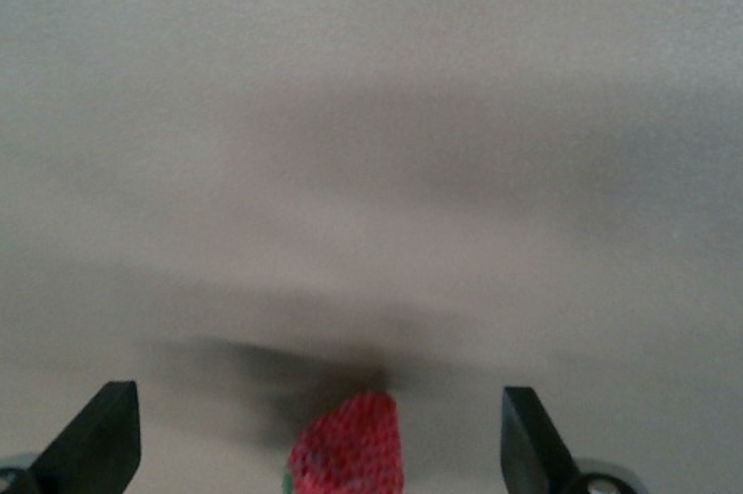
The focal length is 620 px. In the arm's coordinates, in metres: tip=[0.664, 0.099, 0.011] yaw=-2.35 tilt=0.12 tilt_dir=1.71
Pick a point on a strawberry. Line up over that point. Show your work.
Strawberry: pixel (349, 486)
Spot straight below the gripper: (331, 375)
Error right in the picture ≈ 0.007 m
Error up in the picture ≈ -0.016 m
Picture right, in the arm's axes = (cos(yaw), sin(yaw)) = (cos(-2.35), sin(-2.35)) = (-0.703, -0.711)
Picture up, in the arm's axes = (-sin(yaw), cos(yaw)) = (0.711, -0.703)
Move = error right × picture right + error up × picture up = 0.007 × (-0.703, -0.711) + (-0.016) × (0.711, -0.703) = (-0.016, 0.006) m
Target = tip + move = (0.664, 0.099) + (-0.016, 0.006) = (0.648, 0.105) m
Distance to move = √((-0.016)² + 0.006²) = 0.017 m
Lined up before the move (within 0.02 m)? 0.017 < 0.02, so yes
